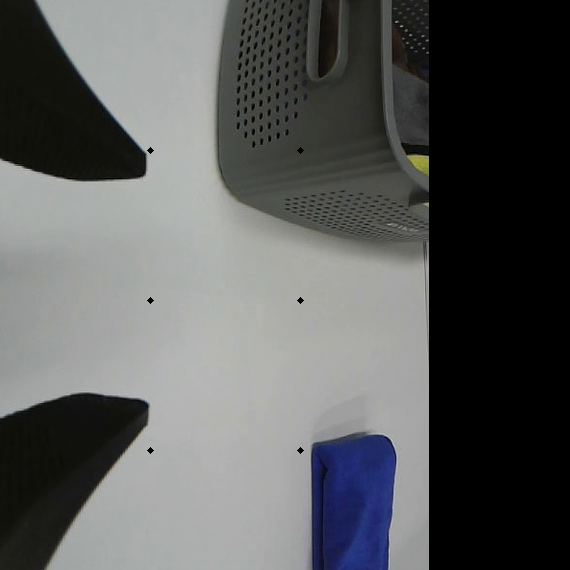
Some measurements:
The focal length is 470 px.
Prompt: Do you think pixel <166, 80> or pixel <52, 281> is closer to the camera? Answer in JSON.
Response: {"result": "pixel <52, 281>"}

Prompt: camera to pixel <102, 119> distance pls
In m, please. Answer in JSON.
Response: {"result_m": 0.094}

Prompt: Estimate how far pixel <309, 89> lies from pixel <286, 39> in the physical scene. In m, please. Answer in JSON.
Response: {"result_m": 0.055}

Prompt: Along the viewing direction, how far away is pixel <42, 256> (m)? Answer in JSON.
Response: {"result_m": 0.356}

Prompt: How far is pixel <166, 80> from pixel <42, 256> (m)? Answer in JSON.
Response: {"result_m": 0.191}

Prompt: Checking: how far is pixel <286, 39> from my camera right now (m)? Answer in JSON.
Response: {"result_m": 0.379}

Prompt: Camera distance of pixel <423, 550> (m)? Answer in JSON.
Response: {"result_m": 0.680}

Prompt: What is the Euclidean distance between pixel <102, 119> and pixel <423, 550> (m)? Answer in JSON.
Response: {"result_m": 0.790}

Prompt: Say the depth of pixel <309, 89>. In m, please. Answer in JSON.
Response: {"result_m": 0.357}

